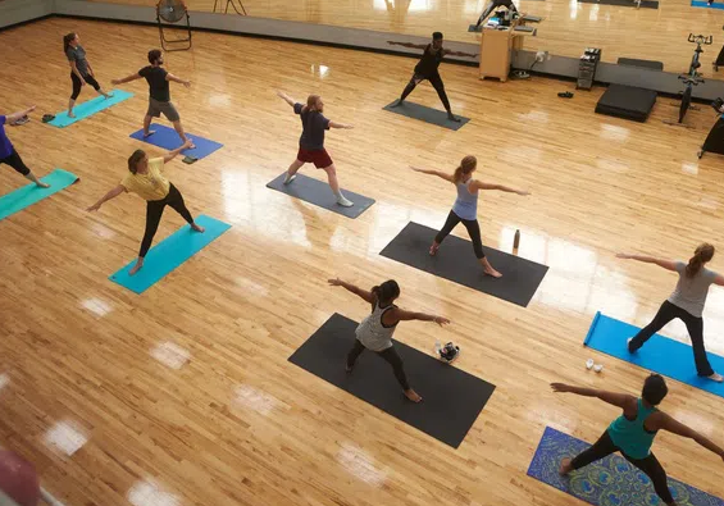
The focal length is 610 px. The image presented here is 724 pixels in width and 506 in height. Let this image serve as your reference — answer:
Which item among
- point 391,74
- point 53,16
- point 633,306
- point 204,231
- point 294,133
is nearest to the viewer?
point 633,306

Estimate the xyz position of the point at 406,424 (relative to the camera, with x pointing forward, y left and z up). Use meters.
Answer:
(4.65, -0.34, -1.28)

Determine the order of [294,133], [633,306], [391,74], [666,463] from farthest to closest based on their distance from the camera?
[391,74] → [294,133] → [633,306] → [666,463]

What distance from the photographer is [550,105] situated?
9343 millimetres

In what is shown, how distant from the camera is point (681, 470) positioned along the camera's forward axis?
4.27 m

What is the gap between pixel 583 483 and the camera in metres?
4.20

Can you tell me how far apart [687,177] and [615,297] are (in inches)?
109

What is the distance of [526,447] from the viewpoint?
4452 millimetres

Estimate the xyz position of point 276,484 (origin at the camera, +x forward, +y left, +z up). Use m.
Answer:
(4.25, 0.58, -1.57)

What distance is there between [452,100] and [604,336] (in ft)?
17.5

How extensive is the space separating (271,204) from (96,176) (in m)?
2.42

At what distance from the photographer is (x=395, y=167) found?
7.83m

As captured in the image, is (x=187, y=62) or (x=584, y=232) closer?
(x=584, y=232)

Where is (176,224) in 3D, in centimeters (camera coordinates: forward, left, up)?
(691, 207, 32)

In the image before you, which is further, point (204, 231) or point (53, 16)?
point (53, 16)

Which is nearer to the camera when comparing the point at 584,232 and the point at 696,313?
the point at 696,313

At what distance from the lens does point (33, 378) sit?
507 centimetres

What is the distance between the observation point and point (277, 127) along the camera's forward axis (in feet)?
29.1

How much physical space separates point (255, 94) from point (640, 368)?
7.29 m

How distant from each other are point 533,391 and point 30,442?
376cm

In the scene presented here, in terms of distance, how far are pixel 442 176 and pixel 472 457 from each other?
100 inches

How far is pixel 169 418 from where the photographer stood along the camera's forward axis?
472 cm

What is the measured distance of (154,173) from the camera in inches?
224
